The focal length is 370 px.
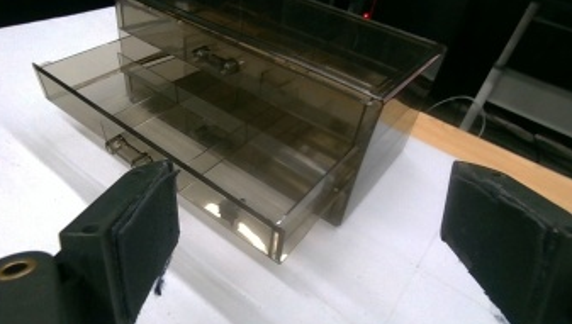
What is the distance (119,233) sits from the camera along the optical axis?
66 mm

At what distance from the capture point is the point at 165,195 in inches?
3.49

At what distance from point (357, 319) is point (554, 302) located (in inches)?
6.19

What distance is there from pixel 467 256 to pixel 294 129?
6.39 inches

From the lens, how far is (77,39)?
1.417 feet

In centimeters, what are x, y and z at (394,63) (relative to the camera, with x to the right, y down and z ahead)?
(8.9, -8.0, 30.4)

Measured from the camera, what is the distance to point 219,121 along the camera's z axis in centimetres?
27.5

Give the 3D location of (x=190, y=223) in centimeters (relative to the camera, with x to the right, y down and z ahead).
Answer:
(-6.5, 4.2, 24.9)

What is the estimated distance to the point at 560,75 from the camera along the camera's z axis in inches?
53.20

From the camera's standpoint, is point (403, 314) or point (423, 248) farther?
point (423, 248)

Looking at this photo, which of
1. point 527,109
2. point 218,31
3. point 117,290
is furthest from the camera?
point 527,109

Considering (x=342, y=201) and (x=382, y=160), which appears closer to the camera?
(x=342, y=201)

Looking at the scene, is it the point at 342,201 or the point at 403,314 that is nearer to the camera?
the point at 403,314

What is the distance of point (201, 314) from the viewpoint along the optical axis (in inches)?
7.89

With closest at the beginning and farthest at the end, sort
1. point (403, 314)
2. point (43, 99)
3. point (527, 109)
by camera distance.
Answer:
point (403, 314) < point (43, 99) < point (527, 109)

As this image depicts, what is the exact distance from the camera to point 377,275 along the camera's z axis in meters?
0.238

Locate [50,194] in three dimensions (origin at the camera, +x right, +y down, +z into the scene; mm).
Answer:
(-162, 22, 249)

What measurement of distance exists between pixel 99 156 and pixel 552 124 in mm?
1662

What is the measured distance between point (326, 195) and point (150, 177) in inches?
6.04

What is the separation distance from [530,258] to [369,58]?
0.268 metres

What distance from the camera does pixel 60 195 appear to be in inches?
9.84

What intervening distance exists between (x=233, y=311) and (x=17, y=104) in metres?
0.273

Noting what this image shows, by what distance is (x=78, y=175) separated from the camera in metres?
0.267
